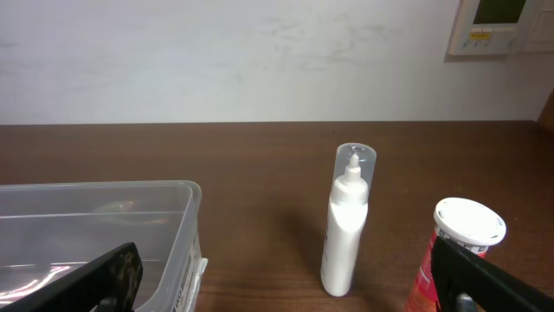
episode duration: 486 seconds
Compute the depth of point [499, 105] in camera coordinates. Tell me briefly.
0.589 metres from the camera.
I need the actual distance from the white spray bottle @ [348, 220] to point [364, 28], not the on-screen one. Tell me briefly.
Approximately 0.435 metres.
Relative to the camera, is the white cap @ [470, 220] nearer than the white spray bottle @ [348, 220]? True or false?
True
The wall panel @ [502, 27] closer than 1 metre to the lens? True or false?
True
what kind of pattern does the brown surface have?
it has a dark wood grain look.
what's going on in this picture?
a slim white bottle with a clear cap, a red container with a white lid and a clear plastic bin sit on a dark brown wooden surface, with dark gripper fingers at the bottom edge.
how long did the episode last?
486 seconds
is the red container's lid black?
no, the lid on the red container is white.
